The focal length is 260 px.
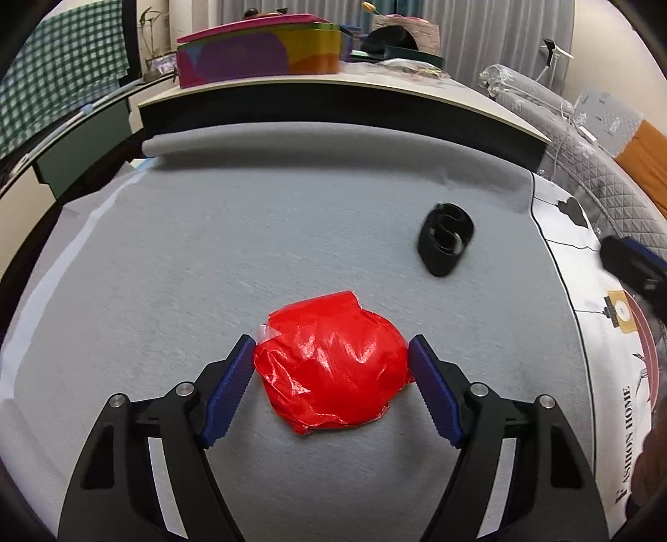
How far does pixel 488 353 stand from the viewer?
0.142 meters

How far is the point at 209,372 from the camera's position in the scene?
81 millimetres

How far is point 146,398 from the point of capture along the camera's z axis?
0.109 m

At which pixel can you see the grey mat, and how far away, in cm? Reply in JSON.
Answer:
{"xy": [250, 250], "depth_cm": 18.8}

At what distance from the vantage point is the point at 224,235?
19.7 cm

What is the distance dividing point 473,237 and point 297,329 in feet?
0.603

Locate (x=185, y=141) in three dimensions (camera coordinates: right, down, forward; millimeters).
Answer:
(-188, -165, 254)

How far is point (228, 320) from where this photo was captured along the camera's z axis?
0.150 meters

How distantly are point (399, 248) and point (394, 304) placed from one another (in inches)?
2.07

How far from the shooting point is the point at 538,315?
160 millimetres

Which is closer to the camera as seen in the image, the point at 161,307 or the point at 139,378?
the point at 139,378

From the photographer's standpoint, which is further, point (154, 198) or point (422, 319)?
point (154, 198)

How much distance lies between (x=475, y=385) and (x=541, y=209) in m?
0.304

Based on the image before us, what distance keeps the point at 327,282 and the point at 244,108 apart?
24.7 centimetres

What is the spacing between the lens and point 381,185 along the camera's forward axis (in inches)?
9.98

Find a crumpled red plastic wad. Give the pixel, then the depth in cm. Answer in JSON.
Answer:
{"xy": [334, 367], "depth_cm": 10.6}

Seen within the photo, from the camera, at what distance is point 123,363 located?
4.70 inches

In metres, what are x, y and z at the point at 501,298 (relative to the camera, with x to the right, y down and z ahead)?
(0.132, 0.021, 0.171)

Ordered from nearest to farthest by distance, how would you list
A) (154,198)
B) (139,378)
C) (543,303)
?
(139,378) < (543,303) < (154,198)
